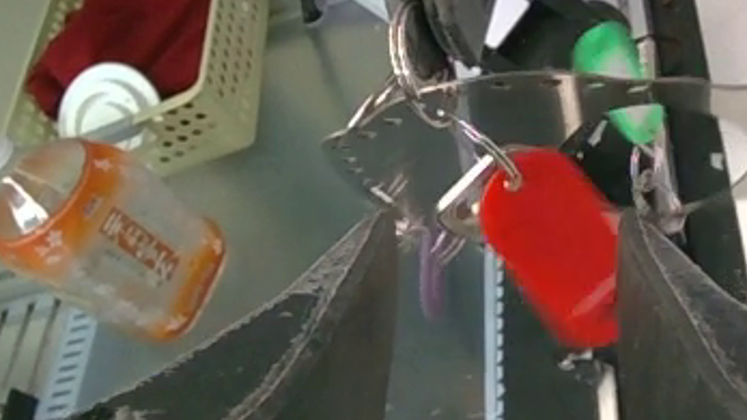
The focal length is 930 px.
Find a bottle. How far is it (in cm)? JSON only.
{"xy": [97, 233], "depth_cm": 59.5}
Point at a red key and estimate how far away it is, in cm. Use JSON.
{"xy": [547, 218], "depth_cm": 16.0}
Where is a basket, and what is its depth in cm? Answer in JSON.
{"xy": [199, 126], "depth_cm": 74.3}
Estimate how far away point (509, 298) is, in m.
0.588
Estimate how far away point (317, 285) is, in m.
0.111
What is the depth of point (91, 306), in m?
0.624
